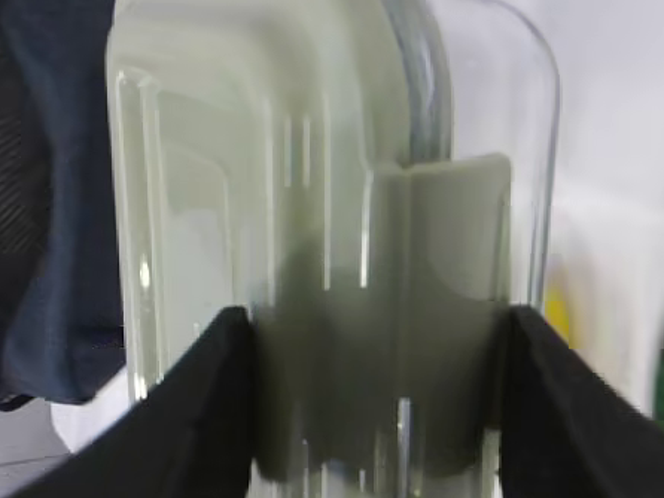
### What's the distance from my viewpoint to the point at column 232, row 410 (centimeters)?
Somewhere near 9.8 centimeters.

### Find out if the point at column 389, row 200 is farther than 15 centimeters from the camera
no

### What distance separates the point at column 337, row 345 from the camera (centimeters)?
9.5 centimeters from the camera.

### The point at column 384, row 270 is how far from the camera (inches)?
Approximately 3.5 inches.

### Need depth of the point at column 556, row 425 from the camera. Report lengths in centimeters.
It's 8.4 centimeters away.

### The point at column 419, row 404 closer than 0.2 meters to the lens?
yes

